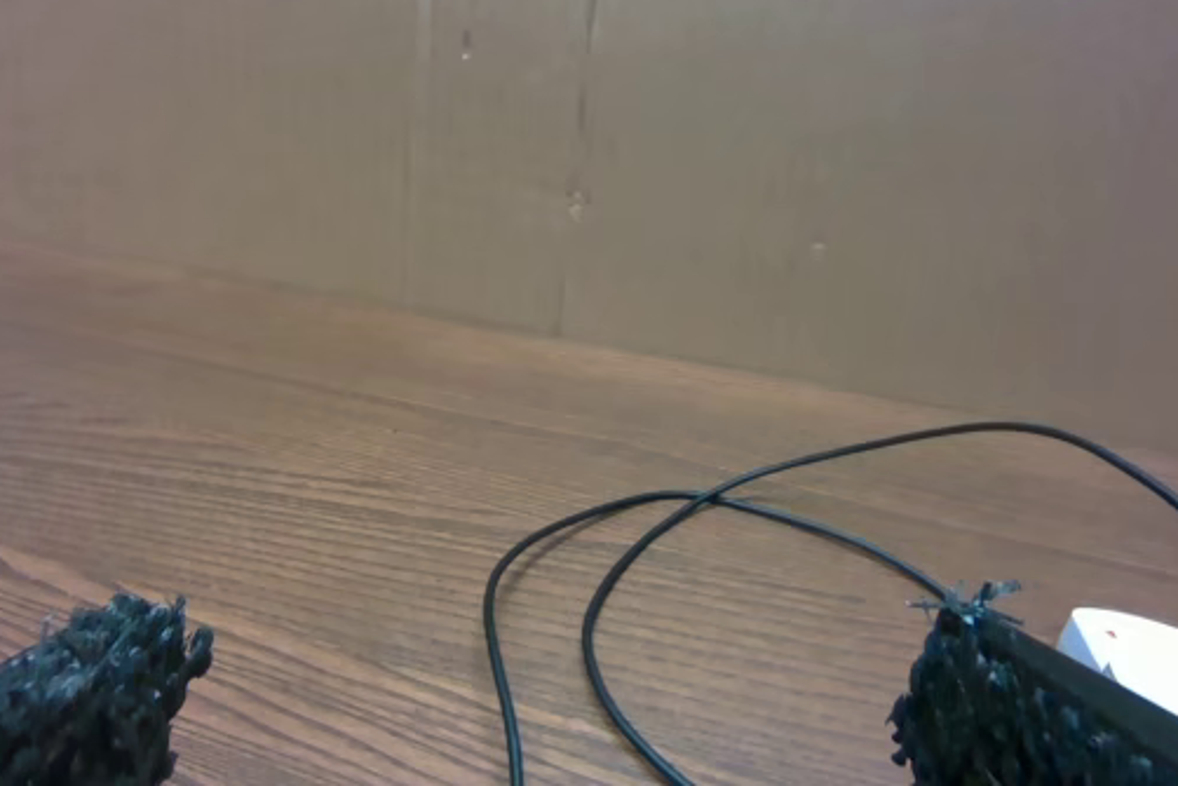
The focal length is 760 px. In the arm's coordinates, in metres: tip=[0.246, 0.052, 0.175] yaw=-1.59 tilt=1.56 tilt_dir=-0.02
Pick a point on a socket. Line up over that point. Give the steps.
Socket: at (1155, 644)
Going straight down, the gripper lands: below the image
Offset right in the image: about 0.280 m
Offset up in the image: about 0.180 m
Image right, in the arm's axes = (cos(yaw), sin(yaw)) = (cos(-1.59), sin(-1.59)) = (-0.019, -1.000)
Image up, in the arm's axes = (-sin(yaw), cos(yaw)) = (1.000, -0.019)
Move = offset right * image right + offset up * image up = 0.280 * (-0.019, -1.000) + 0.180 * (1.000, -0.019) = (0.175, -0.283) m
Target = tip + move = (0.246, 0.052) + (0.175, -0.283) = (0.421, -0.231) m
Distance to move = sqrt(0.175^2 + (-0.283)^2) = 0.333 m
Already lined up (within 0.02 m)? 0.333 >= 0.02, so no
